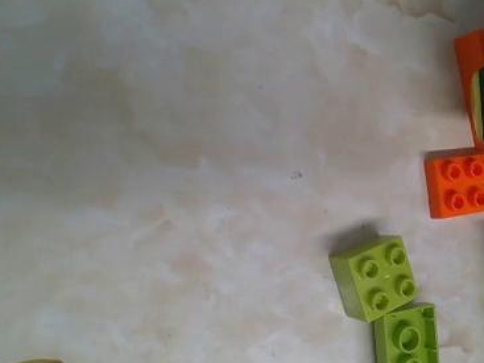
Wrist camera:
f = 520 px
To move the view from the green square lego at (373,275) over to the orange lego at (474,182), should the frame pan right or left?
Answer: right
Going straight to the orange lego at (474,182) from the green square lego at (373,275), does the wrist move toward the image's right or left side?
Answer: right
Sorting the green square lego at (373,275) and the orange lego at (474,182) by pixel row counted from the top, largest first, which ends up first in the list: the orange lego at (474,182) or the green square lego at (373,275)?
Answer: the green square lego
